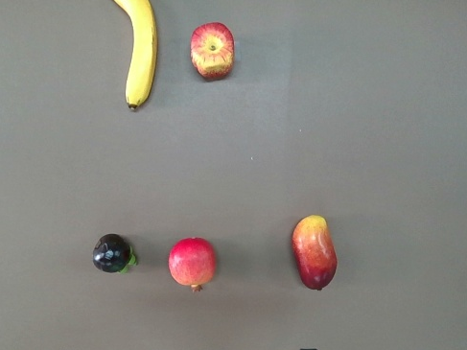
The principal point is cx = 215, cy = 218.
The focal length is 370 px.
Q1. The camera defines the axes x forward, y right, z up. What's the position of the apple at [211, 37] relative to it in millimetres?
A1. (522, -6, 255)

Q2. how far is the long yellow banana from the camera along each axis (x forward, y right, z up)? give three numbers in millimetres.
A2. (544, -100, 271)

